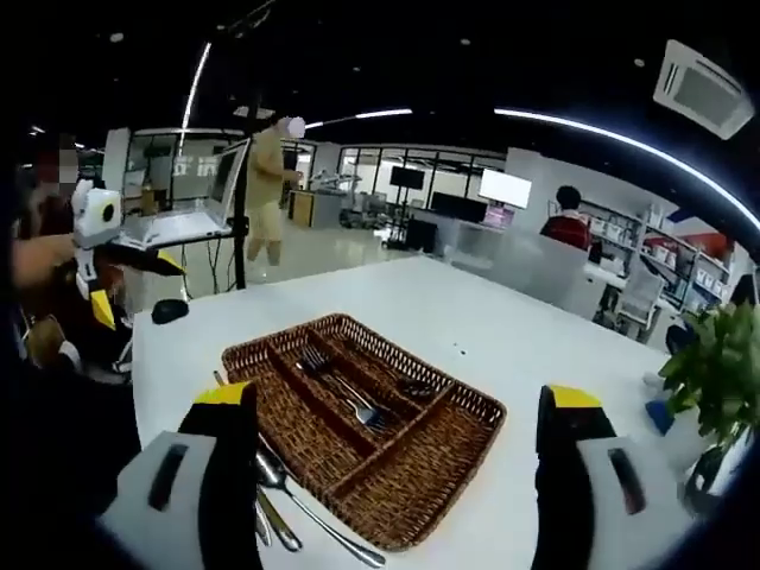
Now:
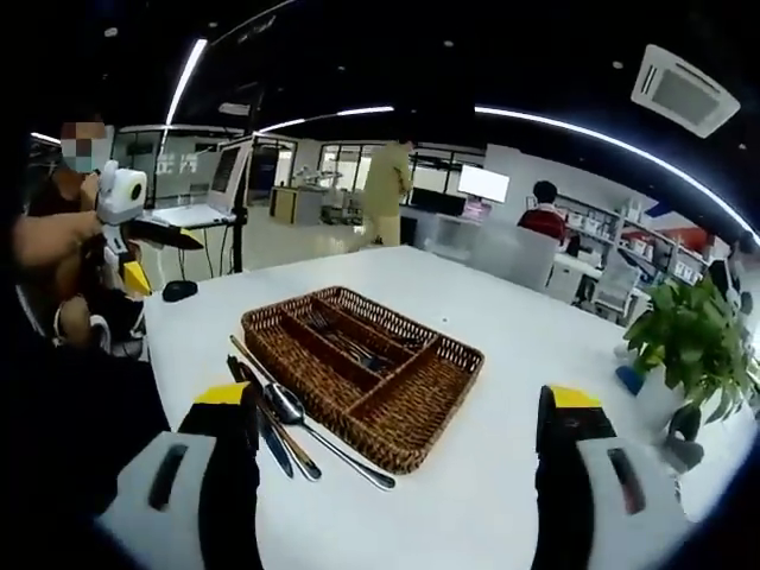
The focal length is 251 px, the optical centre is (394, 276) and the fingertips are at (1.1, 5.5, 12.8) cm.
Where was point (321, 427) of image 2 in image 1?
[305, 492]
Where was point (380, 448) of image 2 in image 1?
[372, 525]
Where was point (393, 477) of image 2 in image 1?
[385, 556]
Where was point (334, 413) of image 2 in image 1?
[316, 490]
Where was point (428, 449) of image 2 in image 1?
[431, 525]
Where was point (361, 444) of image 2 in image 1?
[349, 519]
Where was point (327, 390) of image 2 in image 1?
[315, 449]
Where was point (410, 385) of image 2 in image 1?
[415, 444]
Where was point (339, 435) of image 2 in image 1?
[324, 505]
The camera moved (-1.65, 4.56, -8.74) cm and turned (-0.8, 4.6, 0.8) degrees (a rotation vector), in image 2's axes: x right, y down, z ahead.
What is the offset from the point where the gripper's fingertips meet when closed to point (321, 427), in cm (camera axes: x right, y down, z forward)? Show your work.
Match in image 1: (305, 492)
Lens distortion: too large to triangulate
Depth ~ 26.5 cm
Right of the camera ~ -9.2 cm
Down from the camera ~ 19.0 cm
From the fingertips = (right, down, depth) - fingertips = (-9.2, 19.0, 26.5) - (1.1, 5.5, 12.8) = (-10.3, 13.5, 13.7) cm
Between the fingers? no
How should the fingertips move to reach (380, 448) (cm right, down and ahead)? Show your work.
Match in image 1: (372, 525)
Lens distortion: too large to triangulate
Depth ~ 21.8 cm
Right of the camera ~ -1.4 cm
Down from the camera ~ 18.0 cm
From the fingertips = (right, down, depth) - fingertips = (-1.4, 18.0, 21.8) - (1.1, 5.5, 12.8) = (-2.5, 12.5, 9.0) cm
Between the fingers? no
